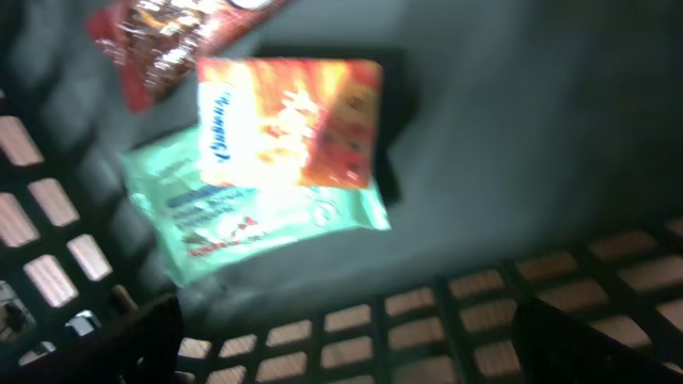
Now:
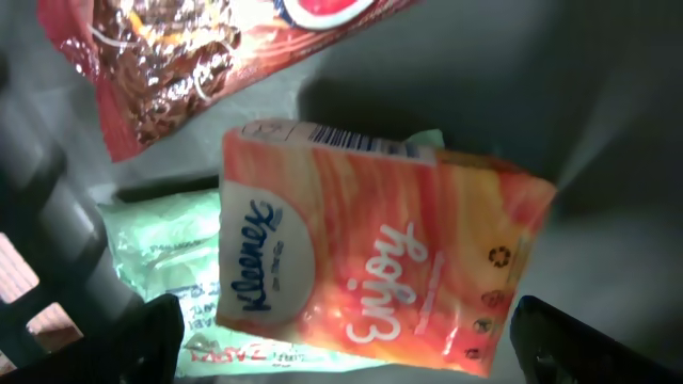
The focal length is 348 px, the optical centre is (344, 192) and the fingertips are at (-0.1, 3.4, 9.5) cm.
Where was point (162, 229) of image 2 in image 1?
[165, 154]
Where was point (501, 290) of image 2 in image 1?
[359, 122]
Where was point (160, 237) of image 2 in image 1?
[164, 160]
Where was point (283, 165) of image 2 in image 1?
[231, 68]
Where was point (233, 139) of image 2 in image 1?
[204, 60]
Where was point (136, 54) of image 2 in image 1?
[145, 36]
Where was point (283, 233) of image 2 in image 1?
[233, 105]
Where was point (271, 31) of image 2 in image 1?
[225, 12]
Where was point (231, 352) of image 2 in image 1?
[215, 242]
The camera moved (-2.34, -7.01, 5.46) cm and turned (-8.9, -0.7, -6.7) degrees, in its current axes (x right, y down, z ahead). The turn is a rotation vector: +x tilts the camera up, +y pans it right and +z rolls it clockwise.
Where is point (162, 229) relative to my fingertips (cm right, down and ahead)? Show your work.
Same point in image 1: (165, 154)
Lens distortion: small
Corrected for the turn = (165, 154) rotated by (8.9, 0.7, 6.7) degrees = (173, 77)
Parallax in y = 77 - 229 = -152 px
Pixels from centre = 77 - 192 = -115 px
Depth = (focal length * move down - pixels from centre * move ahead) / parallax = (348 * (-7.01) - (-115) * 5.46) / (-152) = (-2439.48 - (-627.9)) / (-152) = -1811.58 / (-152) = 11.9 cm
Right of the camera = (x - centre x) * depth / focal length = (162 - 344) * 11.9 / 348 = -6.2 cm
Down from the camera = (y - centre y) * depth / focal length = (229 - 192) * 11.9 / 348 = 1.3 cm
From the fingertips = (right, down, depth) - fingertips = (-6.2, 1.3, 11.9) - (-0.1, 3.4, 9.5) = (-6.1, -2.1, 2.4) cm
Would the fingertips close on that exact spot? no
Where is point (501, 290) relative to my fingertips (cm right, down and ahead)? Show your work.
Same point in image 1: (359, 122)
Lens distortion: small
Corrected for the turn = (359, 122) rotated by (8.9, 0.7, 6.7) degrees = (376, 66)
Parallax in y = 66 - 290 = -224 px
Pixels from centre = 66 - 192 = -126 px
Depth = (focal length * move down - pixels from centre * move ahead) / parallax = (348 * (-7.01) - (-126) * 5.46) / (-224) = (-2439.48 - (-687.96)) / (-224) = -1751.52 / (-224) = 7.8 cm
Right of the camera = (x - centre x) * depth / focal length = (501 - 344) * 7.8 / 348 = 3.5 cm
Down from the camera = (y - centre y) * depth / focal length = (290 - 192) * 7.8 / 348 = 2.2 cm
From the fingertips = (right, down, depth) - fingertips = (3.5, 2.2, 7.8) - (-0.1, 3.4, 9.5) = (3.6, -1.2, -1.7) cm
Would the fingertips close on that exact spot? no
